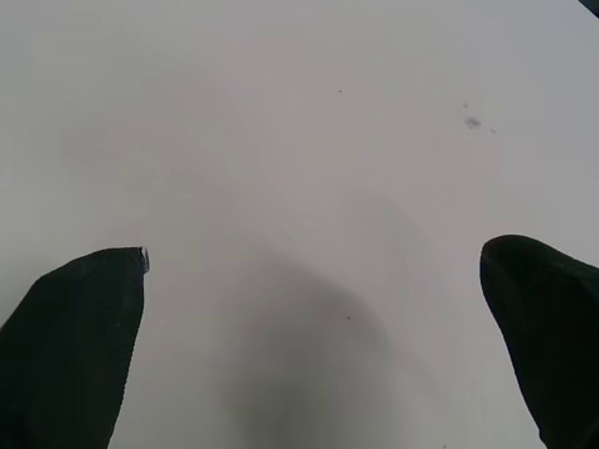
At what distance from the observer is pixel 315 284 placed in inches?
5.14

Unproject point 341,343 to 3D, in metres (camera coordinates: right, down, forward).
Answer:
(0.010, 0.029, 0.120)

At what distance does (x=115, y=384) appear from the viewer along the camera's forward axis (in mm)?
80

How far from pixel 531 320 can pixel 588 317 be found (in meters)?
0.013

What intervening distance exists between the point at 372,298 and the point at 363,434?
0.116 ft

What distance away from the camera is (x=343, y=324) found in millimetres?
123

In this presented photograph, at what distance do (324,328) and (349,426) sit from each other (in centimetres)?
2.5

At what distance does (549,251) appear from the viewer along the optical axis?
83mm

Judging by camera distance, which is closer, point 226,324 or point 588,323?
point 588,323

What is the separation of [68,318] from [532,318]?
0.071 m

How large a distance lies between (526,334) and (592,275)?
0.052 feet

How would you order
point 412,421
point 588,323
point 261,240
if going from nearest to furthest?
point 588,323 → point 412,421 → point 261,240

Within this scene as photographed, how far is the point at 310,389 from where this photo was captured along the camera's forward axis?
11.1 cm

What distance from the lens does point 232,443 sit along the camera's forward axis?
10.0cm

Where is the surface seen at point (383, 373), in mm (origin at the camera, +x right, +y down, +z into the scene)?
(20, 35, 115)

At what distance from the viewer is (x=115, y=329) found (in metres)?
0.082

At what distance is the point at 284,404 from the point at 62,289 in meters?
0.057

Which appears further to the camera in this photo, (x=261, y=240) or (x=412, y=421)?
(x=261, y=240)

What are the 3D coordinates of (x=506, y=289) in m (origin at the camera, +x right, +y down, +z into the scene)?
(0.038, 0.012, 0.090)

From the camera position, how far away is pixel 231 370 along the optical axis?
0.365 feet

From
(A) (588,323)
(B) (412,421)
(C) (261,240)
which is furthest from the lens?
(C) (261,240)

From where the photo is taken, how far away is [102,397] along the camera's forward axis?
0.247ft

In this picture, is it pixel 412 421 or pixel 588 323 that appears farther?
pixel 412 421
